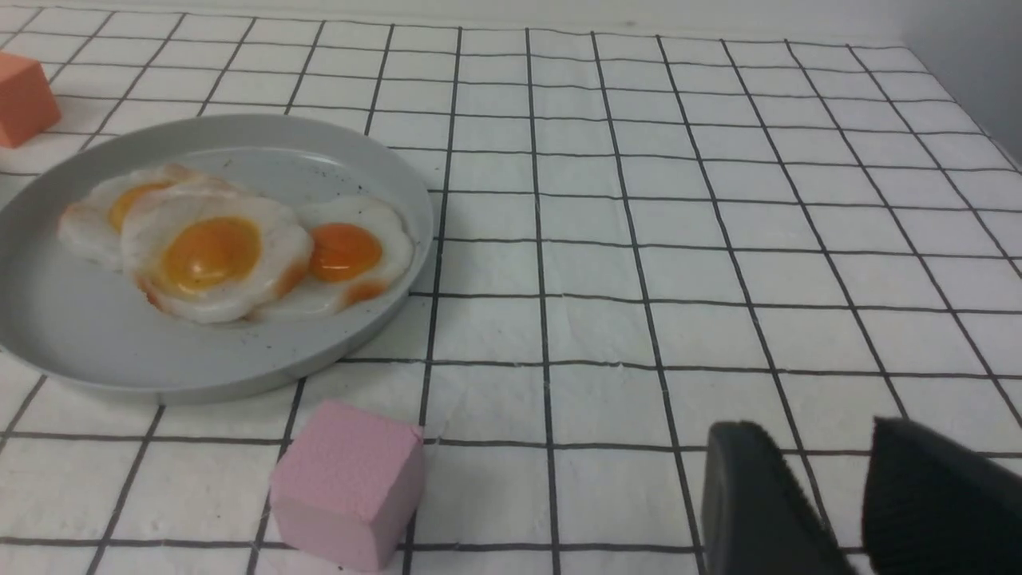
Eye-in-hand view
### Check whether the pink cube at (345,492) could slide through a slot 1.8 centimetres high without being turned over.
no

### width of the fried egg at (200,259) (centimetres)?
8.1 centimetres

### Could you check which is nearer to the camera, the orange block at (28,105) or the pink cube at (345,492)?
the pink cube

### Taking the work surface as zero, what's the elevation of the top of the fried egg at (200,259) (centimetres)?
2.2 centimetres

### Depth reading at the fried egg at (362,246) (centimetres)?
32.8 centimetres

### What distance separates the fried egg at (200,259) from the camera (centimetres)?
30.0 centimetres

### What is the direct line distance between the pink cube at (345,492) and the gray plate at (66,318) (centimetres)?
16.5 centimetres

